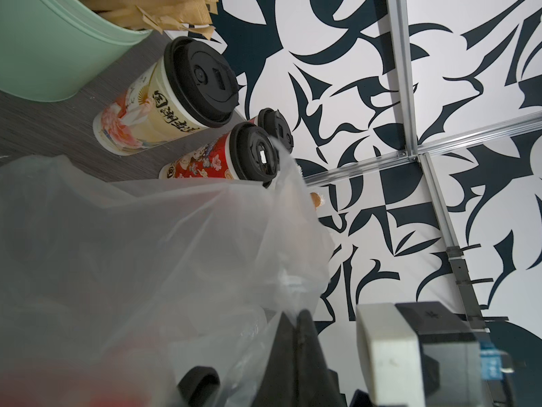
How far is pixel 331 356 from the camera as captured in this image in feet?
2.27

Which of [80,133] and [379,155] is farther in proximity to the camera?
[379,155]

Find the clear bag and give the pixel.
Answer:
(136, 247)

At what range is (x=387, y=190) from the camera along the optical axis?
76.7cm

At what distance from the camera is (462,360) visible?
0.09 m

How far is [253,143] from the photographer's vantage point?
0.29m

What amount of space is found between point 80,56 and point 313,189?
793 millimetres

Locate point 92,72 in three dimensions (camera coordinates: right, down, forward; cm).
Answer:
(-18.2, -12.6, 24.7)

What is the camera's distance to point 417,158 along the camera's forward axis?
2.408ft

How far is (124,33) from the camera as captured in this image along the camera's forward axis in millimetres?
200

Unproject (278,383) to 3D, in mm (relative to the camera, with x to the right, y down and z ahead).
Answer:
(2, 45, 63)

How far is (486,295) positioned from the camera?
55.6cm

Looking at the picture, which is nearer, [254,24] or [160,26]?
[160,26]

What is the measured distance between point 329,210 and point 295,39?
553 mm

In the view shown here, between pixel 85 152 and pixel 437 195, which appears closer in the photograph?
pixel 85 152

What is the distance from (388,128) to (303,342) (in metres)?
0.74

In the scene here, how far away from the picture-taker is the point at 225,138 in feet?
0.96

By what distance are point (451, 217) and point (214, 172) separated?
715 millimetres
